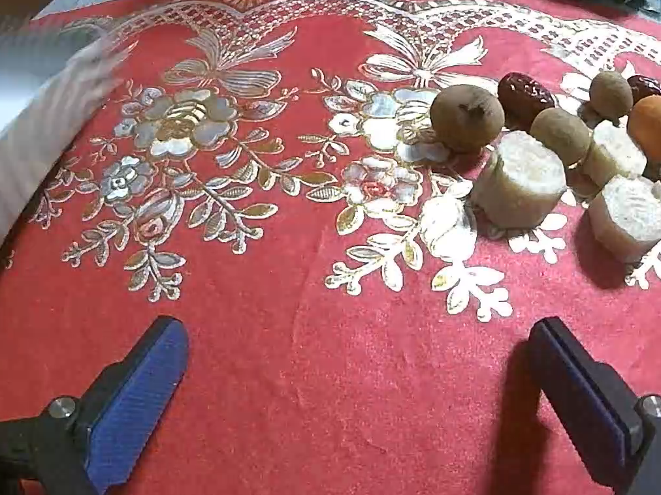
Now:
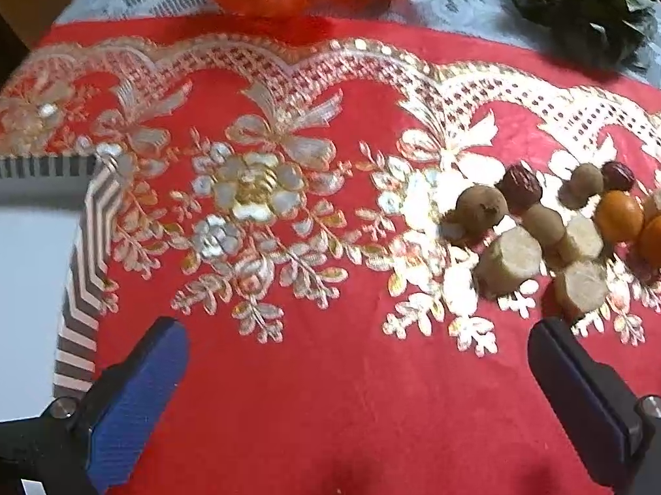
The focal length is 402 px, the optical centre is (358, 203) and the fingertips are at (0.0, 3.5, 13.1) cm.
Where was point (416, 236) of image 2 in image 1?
[380, 160]
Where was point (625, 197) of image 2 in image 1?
out of view
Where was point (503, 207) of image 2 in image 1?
[496, 109]
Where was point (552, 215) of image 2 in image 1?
[571, 118]
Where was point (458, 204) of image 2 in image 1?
[433, 111]
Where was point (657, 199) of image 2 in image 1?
out of view
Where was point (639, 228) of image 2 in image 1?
out of view
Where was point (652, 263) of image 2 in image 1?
out of view
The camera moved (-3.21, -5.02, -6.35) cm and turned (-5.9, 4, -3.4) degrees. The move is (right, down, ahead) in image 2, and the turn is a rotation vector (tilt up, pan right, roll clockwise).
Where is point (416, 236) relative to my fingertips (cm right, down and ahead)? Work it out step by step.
Match in image 1: (380, 160)
Lens distortion: small
Without the rotation = (380, 160) rotated by (5.9, -4, 3.4) degrees = (356, 118)
Shift in y = 118 − 236 = -118 px
Pixels from centre = 118 − 203 = -85 px
Depth = (focal length × move down − pixels from centre × move ahead) / shift = (402 × (-5.02) − (-85) × (-6.35)) / (-118) = (-2018.04 − 539.75) / (-118) = -2557.79 / (-118) = 21.7 cm
Right of the camera = (x − centre x) × depth / focal length = (416 − 358) × 21.7 / 402 = 3.1 cm
Down from the camera = (y − centre y) × depth / focal length = (236 − 203) × 21.7 / 402 = 1.8 cm
Offset = (right, down, depth) − fingertips = (3.1, 1.8, 21.7) − (0.0, 3.5, 13.1) = (3.1, -1.7, 8.6) cm
Between the fingers? no
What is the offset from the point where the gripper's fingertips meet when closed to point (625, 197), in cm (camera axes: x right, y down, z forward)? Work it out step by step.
Match in image 1: out of view, so can't triangulate
Estimated depth ≈ 20.7 cm
Right of the camera ≈ 16.3 cm
Down from the camera ≈ -0.3 cm
Offset = (right, down, depth) − fingertips = (16.3, -0.3, 20.7) − (0.0, 3.5, 13.1) = (16.3, -3.8, 7.6) cm
Between the fingers? no
